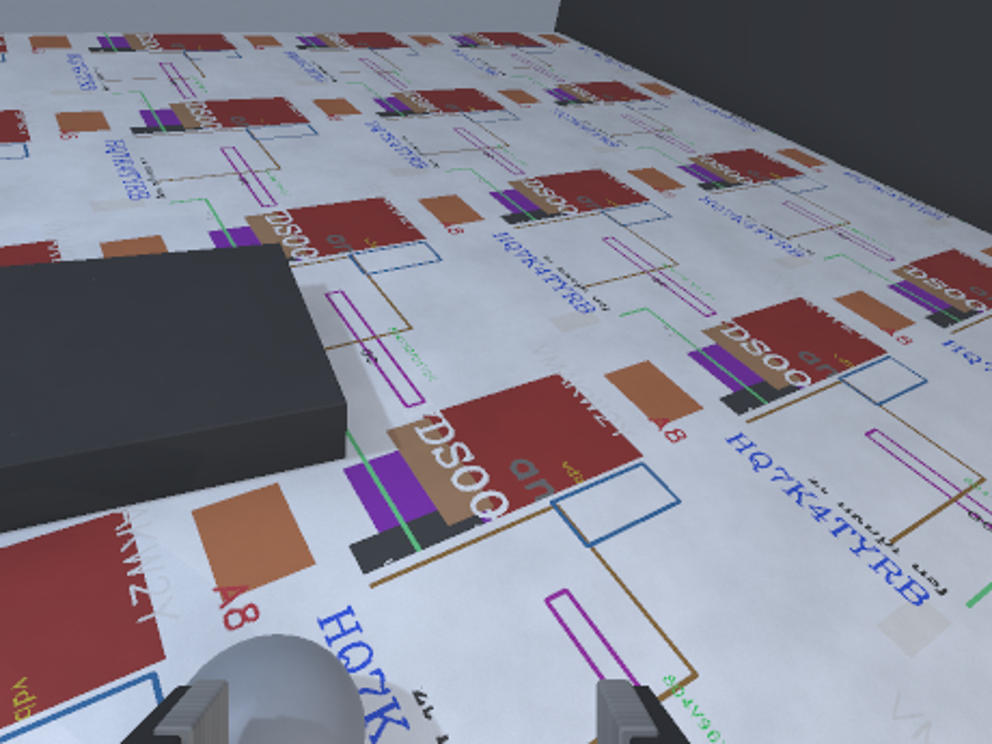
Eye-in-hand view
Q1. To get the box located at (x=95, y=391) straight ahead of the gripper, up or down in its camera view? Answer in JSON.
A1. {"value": "up"}

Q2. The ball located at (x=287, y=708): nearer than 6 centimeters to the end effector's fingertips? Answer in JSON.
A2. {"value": true}

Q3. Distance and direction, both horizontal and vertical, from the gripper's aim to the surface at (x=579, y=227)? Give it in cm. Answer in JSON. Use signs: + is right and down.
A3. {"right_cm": 10.8, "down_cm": -19.7}

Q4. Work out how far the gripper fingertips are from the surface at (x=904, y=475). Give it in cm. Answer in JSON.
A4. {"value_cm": 31.6}

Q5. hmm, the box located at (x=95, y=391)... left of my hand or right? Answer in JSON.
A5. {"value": "left"}

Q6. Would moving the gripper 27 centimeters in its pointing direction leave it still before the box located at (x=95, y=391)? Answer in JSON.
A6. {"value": false}

